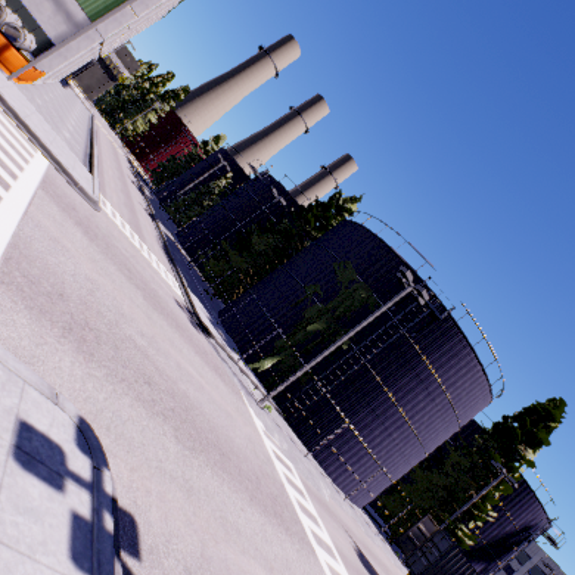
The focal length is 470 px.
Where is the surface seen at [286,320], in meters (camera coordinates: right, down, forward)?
(0.10, 2.23, 30.90)

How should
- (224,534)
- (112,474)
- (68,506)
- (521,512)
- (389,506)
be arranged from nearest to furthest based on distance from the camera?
(68,506) → (112,474) → (224,534) → (389,506) → (521,512)

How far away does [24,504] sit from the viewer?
16.0ft

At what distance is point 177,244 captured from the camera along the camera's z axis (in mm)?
47578

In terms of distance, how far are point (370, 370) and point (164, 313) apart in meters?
14.6

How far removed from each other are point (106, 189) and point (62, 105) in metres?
15.6

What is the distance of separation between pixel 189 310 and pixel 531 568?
7728 cm

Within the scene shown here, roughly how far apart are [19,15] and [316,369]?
1059 inches

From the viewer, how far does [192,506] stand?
9.02 meters

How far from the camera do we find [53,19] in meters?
29.1

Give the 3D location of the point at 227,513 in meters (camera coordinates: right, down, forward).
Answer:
(-1.25, 4.96, 10.34)

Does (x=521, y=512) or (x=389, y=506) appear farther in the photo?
(x=521, y=512)

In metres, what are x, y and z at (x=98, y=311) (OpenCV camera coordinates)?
(-4.59, 0.63, 11.98)

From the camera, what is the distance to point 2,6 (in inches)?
923

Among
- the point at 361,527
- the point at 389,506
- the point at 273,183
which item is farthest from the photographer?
the point at 273,183

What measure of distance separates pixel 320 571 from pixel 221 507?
547cm

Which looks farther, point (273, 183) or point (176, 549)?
point (273, 183)

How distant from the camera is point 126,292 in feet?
51.9

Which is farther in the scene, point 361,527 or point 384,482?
point 384,482

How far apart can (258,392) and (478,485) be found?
66.8ft

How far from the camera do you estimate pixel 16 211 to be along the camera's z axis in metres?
11.8

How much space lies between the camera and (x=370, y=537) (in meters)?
28.1

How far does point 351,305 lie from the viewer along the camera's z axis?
29858mm
